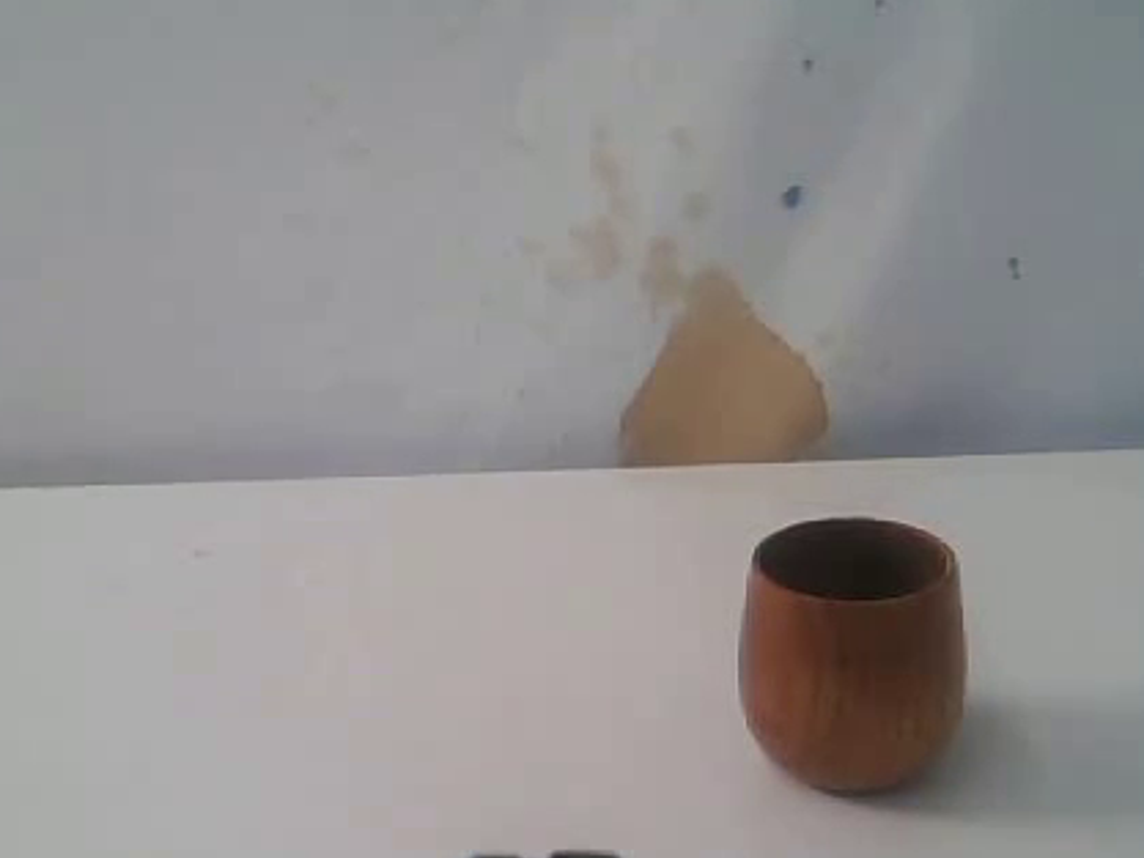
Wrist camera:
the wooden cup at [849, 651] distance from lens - 41.4 cm
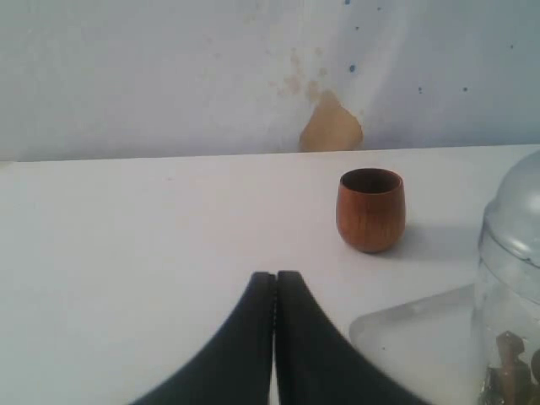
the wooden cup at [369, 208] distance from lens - 41.4 cm
